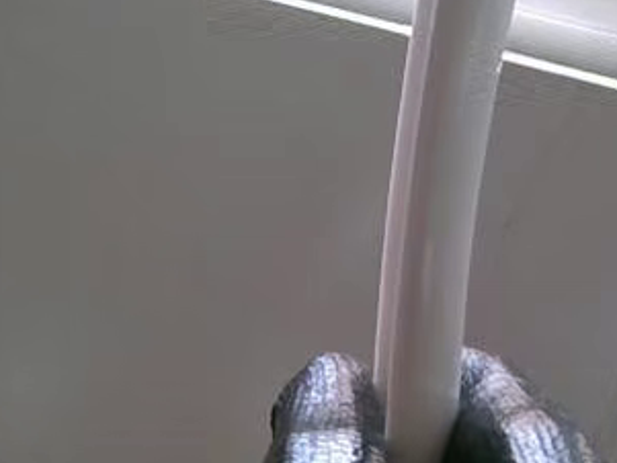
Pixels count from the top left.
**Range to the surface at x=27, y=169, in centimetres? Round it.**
21 cm

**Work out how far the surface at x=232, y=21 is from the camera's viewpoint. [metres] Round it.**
0.20 m

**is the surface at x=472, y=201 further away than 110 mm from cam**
No

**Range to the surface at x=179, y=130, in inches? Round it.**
8 in

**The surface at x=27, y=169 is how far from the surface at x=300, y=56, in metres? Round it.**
0.07 m

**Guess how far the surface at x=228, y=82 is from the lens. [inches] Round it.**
8 in

